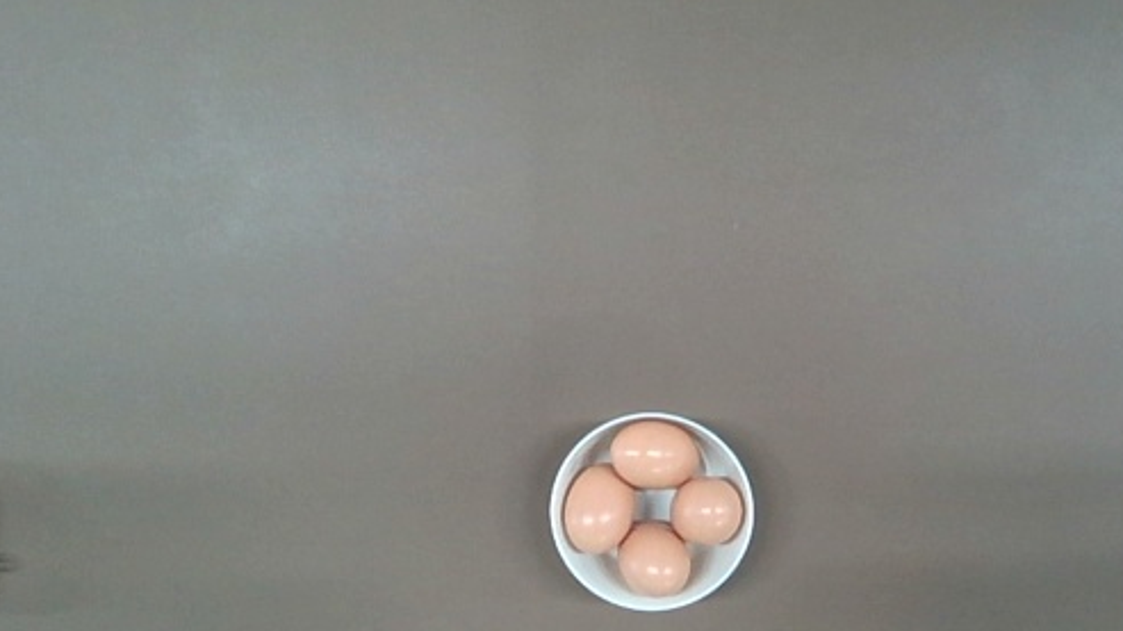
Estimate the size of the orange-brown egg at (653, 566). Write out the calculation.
Physical size: about 4.2 cm
Edge pixels: (653, 522), (653, 595)
Size in the image = 595 - 522 = 73 px
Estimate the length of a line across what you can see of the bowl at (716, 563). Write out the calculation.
Physical size: about 12.2 cm
Edge pixels: (550, 512), (752, 512)
Size in the image = 752 - 550 = 202 px
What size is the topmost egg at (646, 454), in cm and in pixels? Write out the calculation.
Physical size: about 5.0 cm
Edge pixels: (611, 454), (698, 454)
Size in the image = 698 - 611 = 87 px
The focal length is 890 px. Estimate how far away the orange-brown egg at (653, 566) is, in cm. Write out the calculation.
Distance = focal length * physical size / size in the image = 890 * 4.2 / 73 = 51.2 cm
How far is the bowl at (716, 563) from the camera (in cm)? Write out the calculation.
Distance = focal length * physical size / size in the image = 890 * 12.2 / 202 = 53.8 cm
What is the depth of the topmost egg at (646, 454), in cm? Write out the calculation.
Distance = focal length * physical size / size in the image = 890 * 5.0 / 87 = 51.1 cm
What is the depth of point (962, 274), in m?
0.549
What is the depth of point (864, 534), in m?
0.570
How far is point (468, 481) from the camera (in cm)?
57.0
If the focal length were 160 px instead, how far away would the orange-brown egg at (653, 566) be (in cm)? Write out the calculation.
Distance = focal length * physical size / size in the image = 160 * 4.2 / 73 = 9.2 cm
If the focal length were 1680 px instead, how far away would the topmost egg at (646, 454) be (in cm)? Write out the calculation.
Distance = focal length * physical size / size in the image = 1680 * 5.0 / 87 = 96.6 cm
